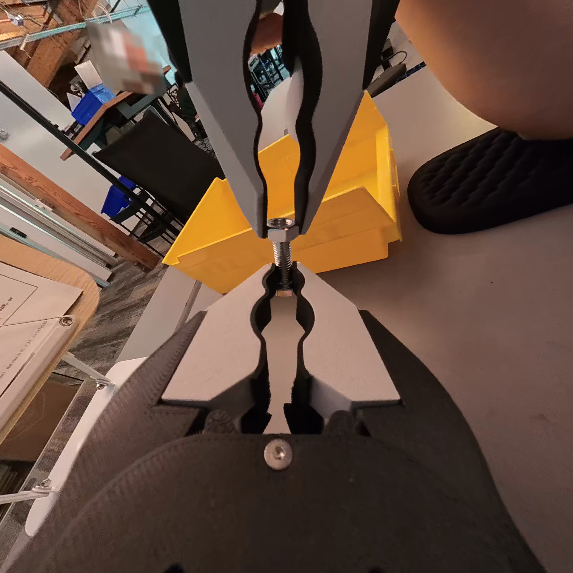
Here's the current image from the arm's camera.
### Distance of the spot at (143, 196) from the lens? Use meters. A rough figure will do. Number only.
2.14

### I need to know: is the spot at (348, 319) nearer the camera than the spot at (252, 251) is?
Yes

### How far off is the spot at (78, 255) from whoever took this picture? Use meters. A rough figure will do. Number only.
3.42

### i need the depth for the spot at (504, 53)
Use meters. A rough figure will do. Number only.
0.17

